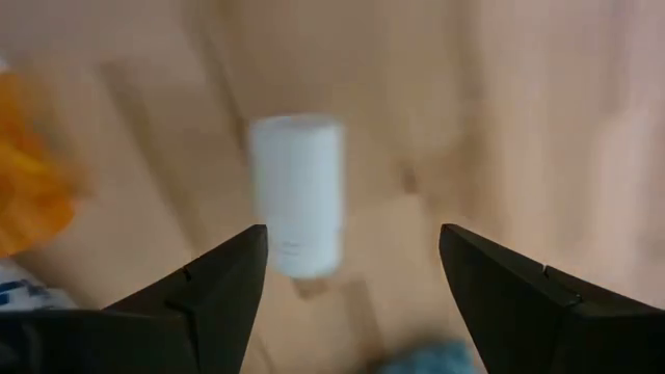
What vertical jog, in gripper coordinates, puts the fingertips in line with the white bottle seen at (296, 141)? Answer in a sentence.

The TCP, moving up or down in the tool frame to center on the white bottle seen at (296, 141), needs to go 0.9 in up.

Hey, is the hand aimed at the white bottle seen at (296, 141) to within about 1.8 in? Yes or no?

yes

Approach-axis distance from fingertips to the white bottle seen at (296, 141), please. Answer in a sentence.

The white bottle seen at (296, 141) lies ahead of the gripper tips, along the gripper axis, by 1.8 in.

